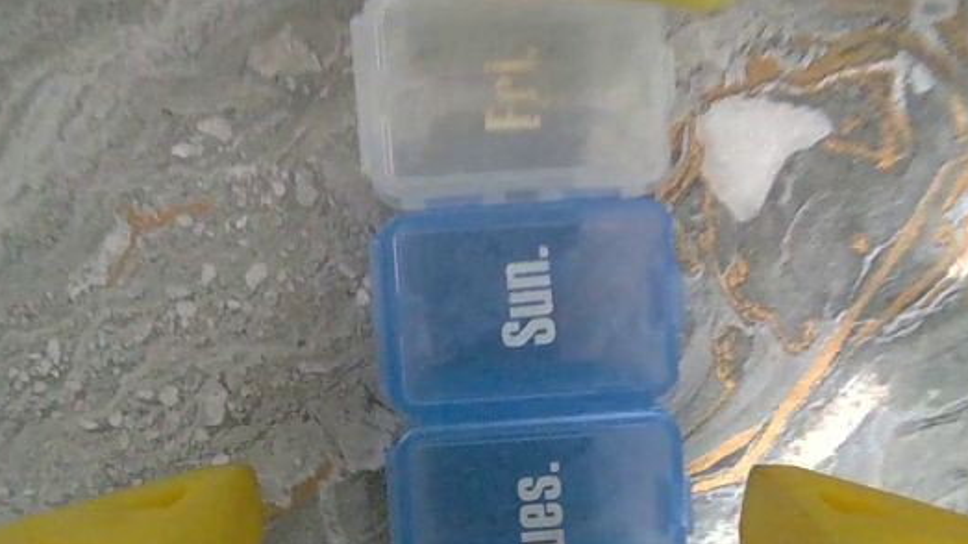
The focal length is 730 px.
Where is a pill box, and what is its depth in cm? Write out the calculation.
Location: (550, 519)
Endpoints: (393, 530), (687, 510)
Span in the image = √((687 − 393)² + (530 − 510)²) = 295 px
Actual span ≈ 4.0 cm
Depth = focal length × actual span ÷ span in the image = 730 × 4.0 ÷ 295 = 9.9 cm
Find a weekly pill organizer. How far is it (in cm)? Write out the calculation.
Location: (513, 111)
Endpoints: (376, 337), (683, 323)
Span in the image = √((683 − 376)² + (337 − 323)²) = 307 px
Actual span ≈ 4.1 cm
Depth = focal length × actual span ÷ span in the image = 730 × 4.1 ÷ 307 = 9.7 cm
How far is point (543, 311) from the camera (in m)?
0.095
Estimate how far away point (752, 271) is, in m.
0.118
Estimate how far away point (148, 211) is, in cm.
11.6
